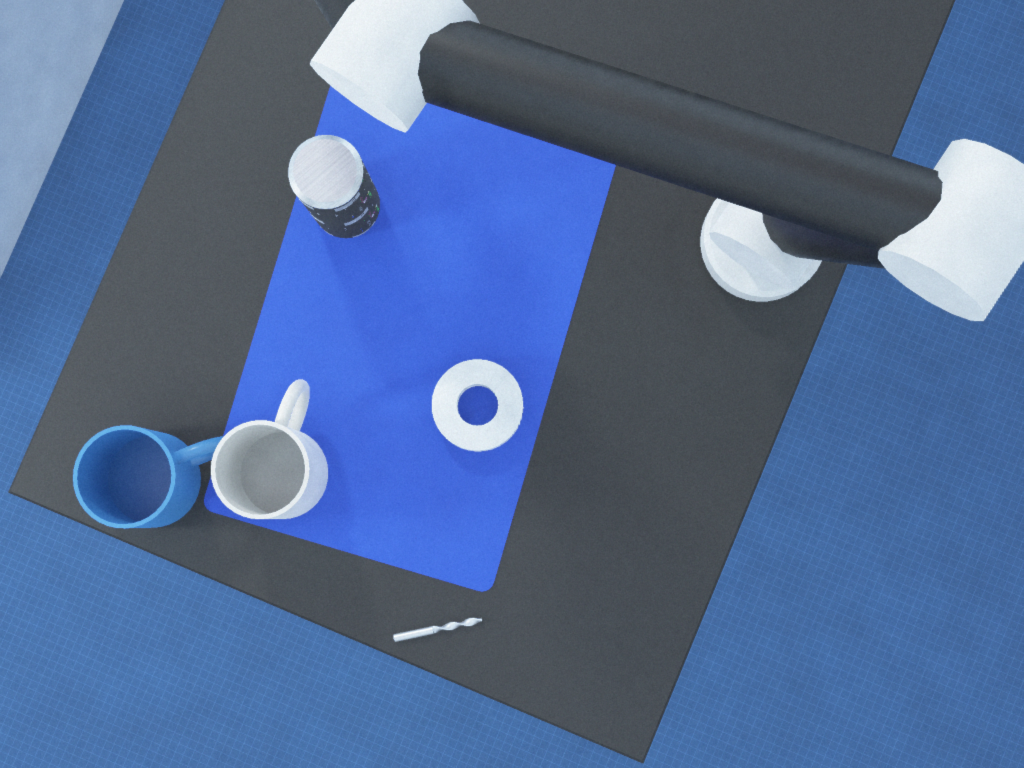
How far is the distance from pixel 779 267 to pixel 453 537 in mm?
332

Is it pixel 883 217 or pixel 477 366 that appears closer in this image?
pixel 883 217

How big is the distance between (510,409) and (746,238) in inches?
9.30

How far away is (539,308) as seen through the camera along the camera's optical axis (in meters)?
1.31

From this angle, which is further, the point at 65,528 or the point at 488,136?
the point at 65,528

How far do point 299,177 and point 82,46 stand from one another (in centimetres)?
91.0

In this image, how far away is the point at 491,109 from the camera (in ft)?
3.24

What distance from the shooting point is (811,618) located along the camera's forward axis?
198.5 centimetres

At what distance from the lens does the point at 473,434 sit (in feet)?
4.23

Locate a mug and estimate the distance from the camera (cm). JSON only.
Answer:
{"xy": [139, 476], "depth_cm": 130.5}

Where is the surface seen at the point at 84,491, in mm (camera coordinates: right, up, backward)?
(-311, -78, -1232)

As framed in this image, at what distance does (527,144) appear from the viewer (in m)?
1.32

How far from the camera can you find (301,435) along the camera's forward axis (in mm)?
1247

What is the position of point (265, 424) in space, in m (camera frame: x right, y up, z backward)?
(-0.175, -0.029, -1.204)

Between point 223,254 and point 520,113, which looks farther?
point 223,254

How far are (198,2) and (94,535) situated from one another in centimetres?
65.6

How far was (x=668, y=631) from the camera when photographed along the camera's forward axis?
1294 millimetres

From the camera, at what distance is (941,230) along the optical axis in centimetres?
93.6
